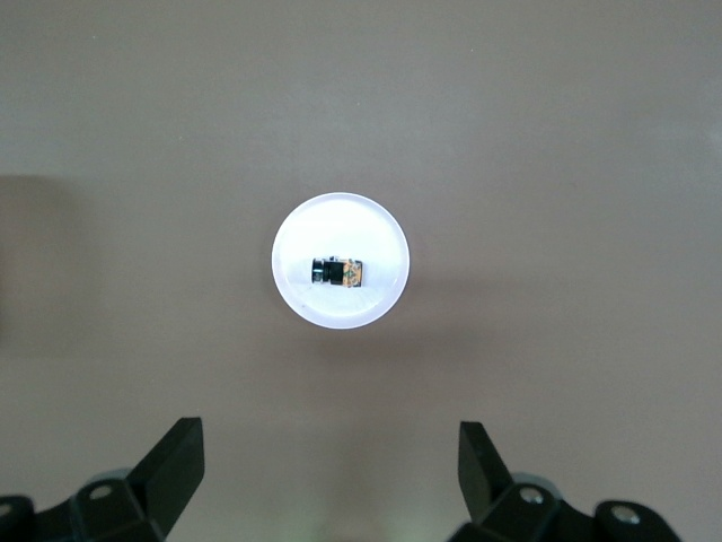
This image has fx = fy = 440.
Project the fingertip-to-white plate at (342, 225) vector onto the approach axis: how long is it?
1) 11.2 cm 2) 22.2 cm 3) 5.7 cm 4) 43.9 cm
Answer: 4
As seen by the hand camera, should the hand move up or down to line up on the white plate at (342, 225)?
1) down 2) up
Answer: 2
